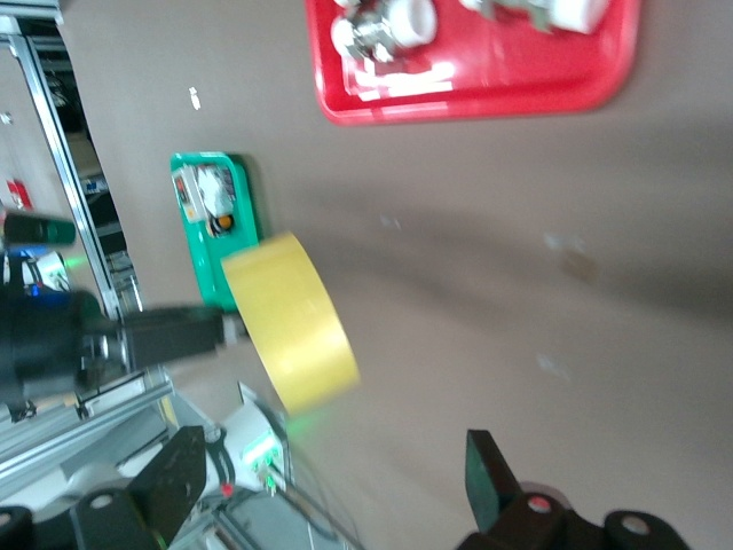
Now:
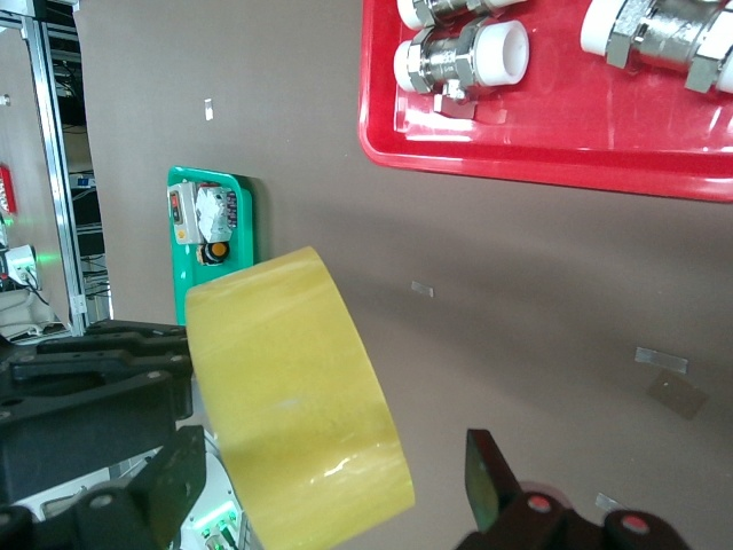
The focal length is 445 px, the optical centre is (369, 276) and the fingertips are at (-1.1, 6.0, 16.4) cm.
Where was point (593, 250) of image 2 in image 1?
[508, 166]
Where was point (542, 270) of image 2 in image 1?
[474, 190]
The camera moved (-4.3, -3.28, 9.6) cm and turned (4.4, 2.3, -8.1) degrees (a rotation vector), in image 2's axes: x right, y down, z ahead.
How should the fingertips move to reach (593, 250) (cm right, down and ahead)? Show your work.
Match in image 1: (508, 166)
Lens distortion: small
With the camera's turn undone = (508, 166) rotated by (-4.4, -2.3, 8.1) degrees = (498, 221)
Parallax in x = 498 - 593 = -95 px
Pixels from centre = 498 - 369 = 129 px
Depth = (focal length · move right - pixels from centre · move ahead) / parallax = (445 · (-4.3) - 129 · 9.6) / (-95) = (-1913.5 - 1238.4) / (-95) = -3151.9 / (-95) = 33.2 cm
Right of the camera ≈ 16.9 cm
Down from the camera ≈ -2.0 cm
From the fingertips = (right, down, depth) - fingertips = (16.9, -2.0, 33.2) - (-1.1, 6.0, 16.4) = (18.0, -8.0, 16.8) cm
Would closing now pinch that exact spot? no
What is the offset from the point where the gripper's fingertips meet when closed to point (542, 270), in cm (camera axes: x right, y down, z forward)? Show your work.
Match in image 1: (474, 190)
Lens distortion: small
With the camera's turn undone = (474, 190) rotated by (-4.4, -2.3, 8.1) degrees = (463, 240)
Parallax in x = 463 - 542 = -79 px
Pixels from centre = 463 - 369 = 94 px
Depth = (focal length · move right - pixels from centre · move ahead) / parallax = (445 · (-4.3) - 94 · 9.6) / (-79) = (-1913.5 - 902.4) / (-79) = -2815.9 / (-79) = 35.6 cm
Right of the camera = (x - centre x) · depth / focal length = (542 - 369) · 35.6 / 445 = 13.8 cm
Down from the camera = (y - centre y) · depth / focal length = (270 - 276) · 35.6 / 445 = -0.5 cm
From the fingertips = (right, down, depth) - fingertips = (13.8, -0.5, 35.6) - (-1.1, 6.0, 16.4) = (14.9, -6.5, 19.2) cm
Would closing now pinch that exact spot? no
